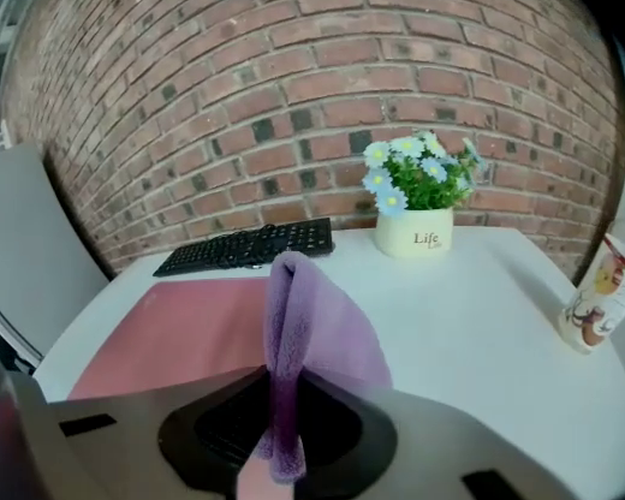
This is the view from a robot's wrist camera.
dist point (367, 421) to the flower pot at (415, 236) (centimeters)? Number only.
26.0
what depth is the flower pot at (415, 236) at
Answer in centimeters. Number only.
25.7
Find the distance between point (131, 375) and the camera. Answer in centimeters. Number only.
13.5
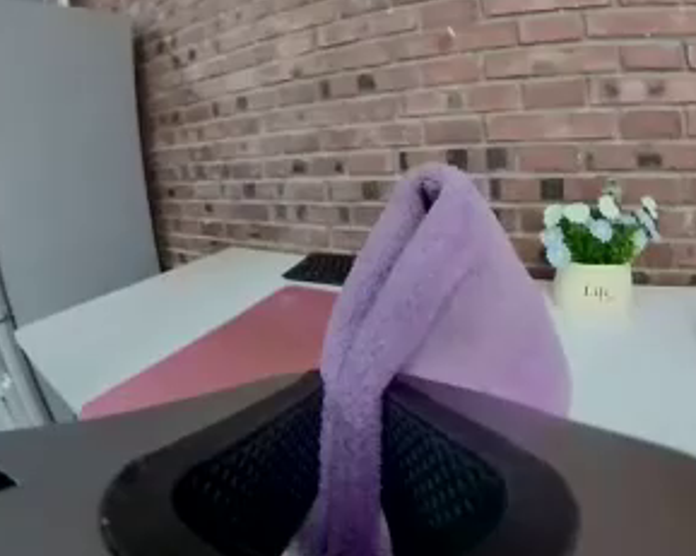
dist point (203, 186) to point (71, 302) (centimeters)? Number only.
51.3
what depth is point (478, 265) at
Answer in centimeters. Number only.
10.9
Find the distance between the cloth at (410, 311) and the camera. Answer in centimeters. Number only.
10.2
